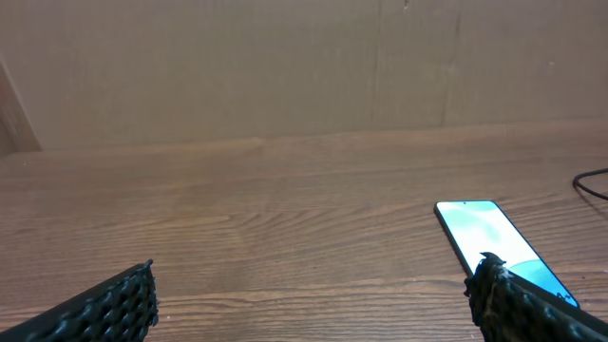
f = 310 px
point x=454, y=133 camera range (cm) = 59
point x=177, y=49 distance from point x=484, y=171 (cm) = 53
camera range to point x=176, y=243 (cm) = 36
estimated depth of point x=484, y=171 (cm) = 47
closest to lens, point x=463, y=104 or point x=569, y=211 = point x=569, y=211
point x=177, y=49 depth value (cm) = 52
point x=176, y=243 ↔ point x=463, y=104 distance (cm) = 57
